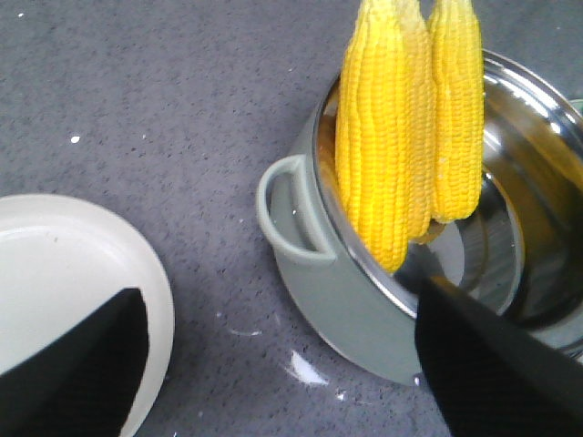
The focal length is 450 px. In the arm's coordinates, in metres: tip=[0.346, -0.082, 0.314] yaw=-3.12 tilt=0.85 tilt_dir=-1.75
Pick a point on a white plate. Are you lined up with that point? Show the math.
White plate: pixel (66, 246)
Spot straight below the gripper: (201, 381)
Offset right in the picture ~ -0.107 m
Offset up in the picture ~ 0.092 m
Picture right, in the arm's axes = (cos(yaw), sin(yaw)) = (cos(-3.12), sin(-3.12)) = (-1.000, -0.022)
Picture up, in the arm's axes = (-sin(yaw), cos(yaw)) = (0.022, -1.000)
Move = offset right * picture right + offset up * picture up = -0.107 * (-1.000, -0.022) + 0.092 * (0.022, -1.000) = (0.109, -0.090) m
Target = tip + move = (0.346, -0.082) + (0.109, -0.090) = (0.455, -0.172) m
Distance to move = sqrt(0.109**2 + (-0.090)**2) = 0.141 m
Lined up (within 0.02 m)? 0.141 >= 0.02, so no
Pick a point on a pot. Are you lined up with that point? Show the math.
Pot: pixel (513, 255)
Spot straight below the gripper: (201, 381)
Offset right in the picture ~ 0.244 m
Offset up in the picture ~ 0.098 m
Picture right, in the arm's axes = (cos(yaw), sin(yaw)) = (cos(-3.12), sin(-3.12)) = (-1.000, -0.022)
Picture up, in the arm's axes = (-sin(yaw), cos(yaw)) = (0.022, -1.000)
Move = offset right * picture right + offset up * picture up = 0.244 * (-1.000, -0.022) + 0.098 * (0.022, -1.000) = (-0.242, -0.103) m
Target = tip + move = (0.346, -0.082) + (-0.242, -0.103) = (0.104, -0.185) m
Distance to move = sqrt((-0.242)**2 + (-0.103)**2) = 0.263 m
Lined up (within 0.02 m)? 0.263 >= 0.02, so no
